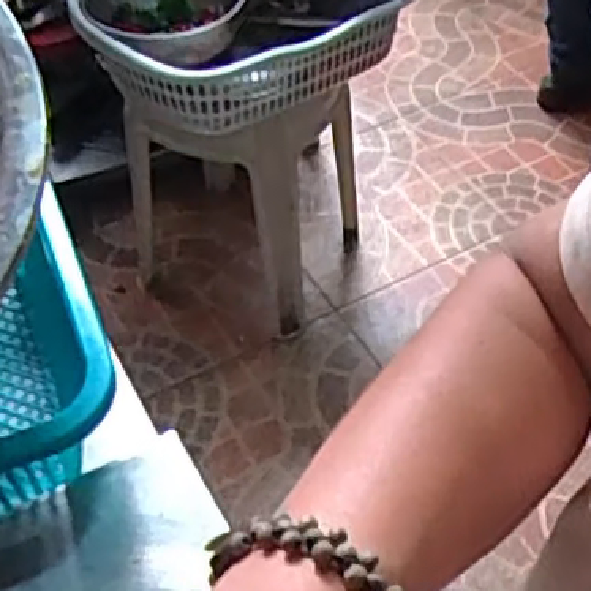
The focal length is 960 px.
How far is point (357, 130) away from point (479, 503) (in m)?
1.69

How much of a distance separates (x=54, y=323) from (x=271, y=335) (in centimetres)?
102.6

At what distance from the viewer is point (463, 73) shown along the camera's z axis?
2.05m

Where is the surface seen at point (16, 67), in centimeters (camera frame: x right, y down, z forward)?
(-12.7, -10.5, 44.0)

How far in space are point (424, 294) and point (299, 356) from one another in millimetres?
246

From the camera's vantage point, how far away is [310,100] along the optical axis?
51.91 inches

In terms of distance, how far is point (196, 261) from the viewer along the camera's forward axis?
66.61 inches

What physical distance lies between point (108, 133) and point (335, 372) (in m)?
0.59

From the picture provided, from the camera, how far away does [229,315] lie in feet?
5.38

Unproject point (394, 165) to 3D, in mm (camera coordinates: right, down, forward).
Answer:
(195, -257, 1866)

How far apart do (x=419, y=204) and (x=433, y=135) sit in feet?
0.64

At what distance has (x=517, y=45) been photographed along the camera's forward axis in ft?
6.99

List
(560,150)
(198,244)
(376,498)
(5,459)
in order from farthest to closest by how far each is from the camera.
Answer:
(560,150) > (198,244) > (5,459) > (376,498)

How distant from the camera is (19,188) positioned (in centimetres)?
40.8

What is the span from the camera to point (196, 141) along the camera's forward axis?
132.6 centimetres

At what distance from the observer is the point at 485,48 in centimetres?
210.4

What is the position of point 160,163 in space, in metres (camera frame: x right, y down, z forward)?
(-0.243, -0.239, 1.730)

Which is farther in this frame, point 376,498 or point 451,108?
point 451,108

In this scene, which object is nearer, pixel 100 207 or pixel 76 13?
pixel 76 13

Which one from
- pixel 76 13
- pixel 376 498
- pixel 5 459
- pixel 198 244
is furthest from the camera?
pixel 198 244

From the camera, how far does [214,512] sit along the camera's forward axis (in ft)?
1.51

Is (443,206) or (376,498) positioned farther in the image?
(443,206)

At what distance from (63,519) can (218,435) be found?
40.60 inches
